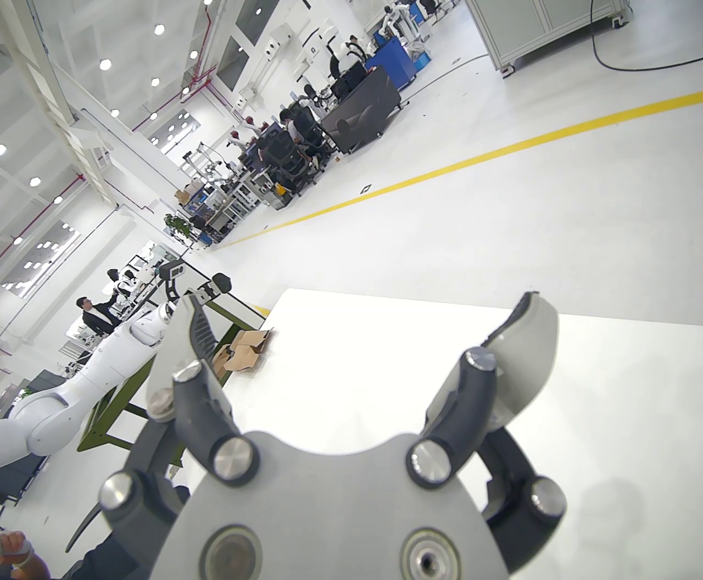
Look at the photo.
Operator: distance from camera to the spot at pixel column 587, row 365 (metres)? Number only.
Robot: 0.267
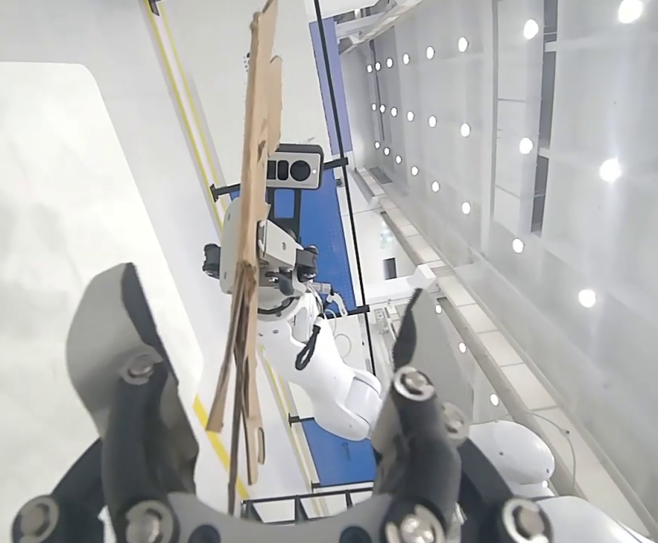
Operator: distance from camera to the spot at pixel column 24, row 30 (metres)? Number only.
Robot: 1.129
